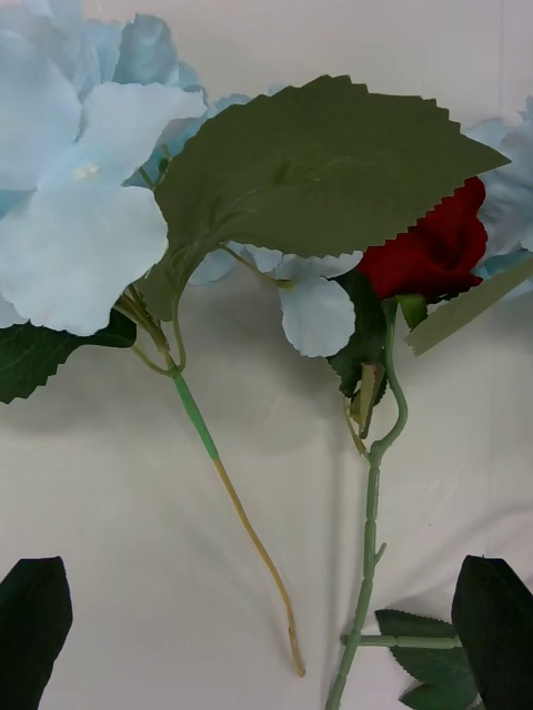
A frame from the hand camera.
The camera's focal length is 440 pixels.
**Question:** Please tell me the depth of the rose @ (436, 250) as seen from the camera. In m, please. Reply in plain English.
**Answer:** The rose @ (436, 250) sits about 0.173 m away.

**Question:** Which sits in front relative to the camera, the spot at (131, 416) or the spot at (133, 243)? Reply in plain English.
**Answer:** The closer one is the spot at (133, 243).

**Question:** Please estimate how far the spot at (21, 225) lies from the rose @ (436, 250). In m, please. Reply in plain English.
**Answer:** About 0.146 m.

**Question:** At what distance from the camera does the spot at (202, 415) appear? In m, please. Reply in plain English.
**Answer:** Roughly 0.216 m.

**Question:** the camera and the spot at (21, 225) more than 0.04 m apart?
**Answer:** yes

